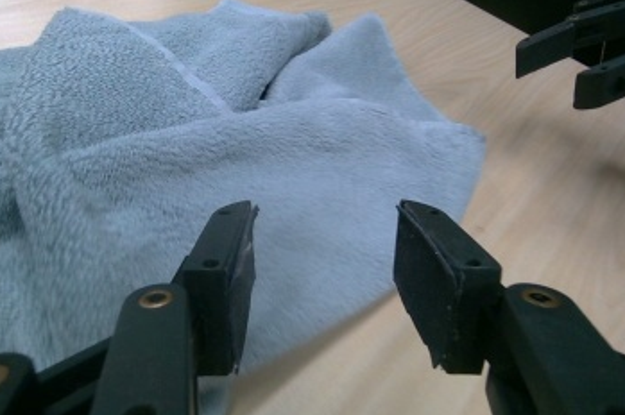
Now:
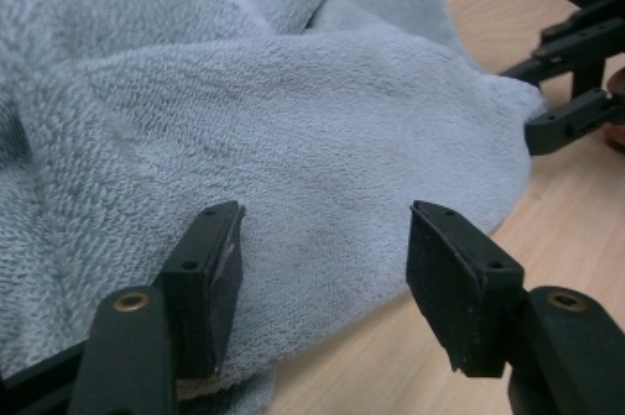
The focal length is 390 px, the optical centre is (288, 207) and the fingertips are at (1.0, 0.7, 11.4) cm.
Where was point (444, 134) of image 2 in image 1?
[382, 179]
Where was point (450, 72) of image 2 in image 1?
[386, 125]
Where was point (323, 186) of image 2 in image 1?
[263, 233]
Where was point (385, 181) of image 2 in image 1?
[322, 224]
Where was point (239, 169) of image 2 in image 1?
[191, 224]
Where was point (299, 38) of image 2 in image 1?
[244, 115]
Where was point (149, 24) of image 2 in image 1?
[122, 115]
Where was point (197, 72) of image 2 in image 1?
[157, 155]
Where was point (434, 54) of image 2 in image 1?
[369, 112]
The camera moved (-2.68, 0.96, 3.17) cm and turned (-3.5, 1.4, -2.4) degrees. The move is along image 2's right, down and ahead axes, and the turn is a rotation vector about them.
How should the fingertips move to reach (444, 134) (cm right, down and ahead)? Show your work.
Match in image 1: (382, 179)
Lens distortion: small
Without the rotation = (382, 179) rotated by (3.5, -1.4, 2.4) degrees = (374, 159)
Shift in x = 374 - 444 = -70 px
Pixels from centre = 374 - 288 = 86 px
Depth = (focal length * move right - pixels from centre * move ahead) / shift = (390 * (-2.68) - 86 * 3.17) / (-70) = (-1045.2 - 272.62) / (-70) = -1317.82 / (-70) = 18.8 cm
Right of the camera = (x - centre x) * depth / focal length = (444 - 288) * 18.8 / 390 = 7.5 cm
Down from the camera = (y - centre y) * depth / focal length = (134 - 207) * 18.8 / 390 = -3.5 cm
Offset = (right, down, depth) - fingertips = (7.5, -3.5, 18.8) - (1.0, 0.7, 11.4) = (6.5, -4.2, 7.4) cm
Would the fingertips close on that exact spot? no
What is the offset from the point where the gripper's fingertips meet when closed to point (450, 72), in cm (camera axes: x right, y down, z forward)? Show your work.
Match in image 1: (386, 125)
Lens distortion: small
Without the rotation = (386, 125) rotated by (3.5, -1.4, 2.4) degrees = (381, 104)
Shift in x = 381 - 450 = -69 px
Pixels from centre = 381 - 288 = 93 px
Depth = (focal length * move right - pixels from centre * move ahead) / shift = (390 * (-2.68) - 93 * 3.17) / (-69) = (-1045.2 - 294.81) / (-69) = -1340.01 / (-69) = 19.4 cm
Right of the camera = (x - centre x) * depth / focal length = (450 - 288) * 19.4 / 390 = 8.1 cm
Down from the camera = (y - centre y) * depth / focal length = (72 - 207) * 19.4 / 390 = -6.7 cm
Offset = (right, down, depth) - fingertips = (8.1, -6.7, 19.4) - (1.0, 0.7, 11.4) = (7.1, -7.4, 8.0) cm
Would the fingertips close on that exact spot? no
